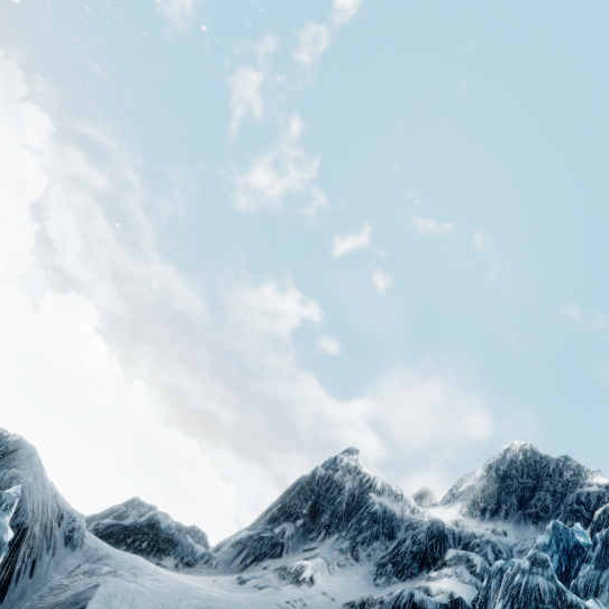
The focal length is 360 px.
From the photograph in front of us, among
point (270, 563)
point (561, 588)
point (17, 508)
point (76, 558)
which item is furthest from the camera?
point (270, 563)

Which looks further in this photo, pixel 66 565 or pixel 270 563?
pixel 270 563

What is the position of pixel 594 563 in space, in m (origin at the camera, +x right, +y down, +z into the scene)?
(9.23, 8.31, 10.92)

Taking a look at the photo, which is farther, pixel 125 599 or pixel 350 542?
pixel 350 542

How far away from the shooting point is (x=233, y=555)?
18000 millimetres

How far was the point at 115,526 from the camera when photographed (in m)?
16.5

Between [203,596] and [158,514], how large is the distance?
800cm

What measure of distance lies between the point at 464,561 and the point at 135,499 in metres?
40.7

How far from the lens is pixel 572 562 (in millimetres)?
11845

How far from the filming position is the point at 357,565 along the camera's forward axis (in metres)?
17.0

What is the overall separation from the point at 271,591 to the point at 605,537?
482 inches

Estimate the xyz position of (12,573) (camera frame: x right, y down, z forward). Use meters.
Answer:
(-5.65, 5.27, 6.66)

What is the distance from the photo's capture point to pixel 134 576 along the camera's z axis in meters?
9.38

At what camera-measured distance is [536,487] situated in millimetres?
25617

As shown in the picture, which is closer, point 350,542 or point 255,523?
point 350,542

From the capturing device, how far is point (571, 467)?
1027 inches

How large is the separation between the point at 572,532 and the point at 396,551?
814 centimetres

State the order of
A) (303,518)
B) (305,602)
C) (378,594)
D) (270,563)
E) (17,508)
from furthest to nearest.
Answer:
(303,518)
(270,563)
(378,594)
(305,602)
(17,508)

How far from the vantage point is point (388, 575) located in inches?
633

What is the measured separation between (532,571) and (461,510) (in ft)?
60.4

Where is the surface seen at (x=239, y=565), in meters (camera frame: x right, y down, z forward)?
(-3.23, 13.25, 17.26)

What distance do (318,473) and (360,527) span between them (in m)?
4.50

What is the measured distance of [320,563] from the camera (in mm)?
16655
